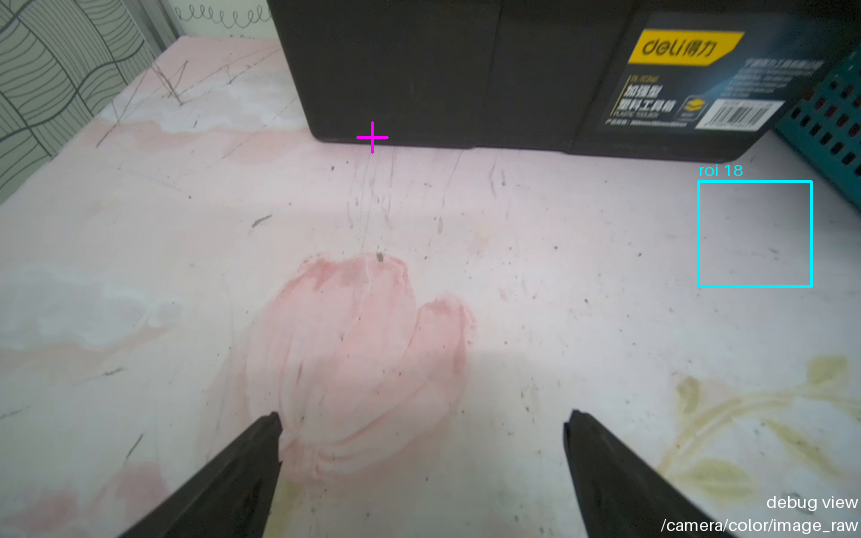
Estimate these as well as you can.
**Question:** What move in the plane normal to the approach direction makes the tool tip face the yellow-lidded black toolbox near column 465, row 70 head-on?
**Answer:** Move 2.5 cm to the right and 10.2 cm up to align with the yellow-lidded black toolbox near column 465, row 70.

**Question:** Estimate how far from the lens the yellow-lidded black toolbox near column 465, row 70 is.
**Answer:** Maybe 18.7 cm.

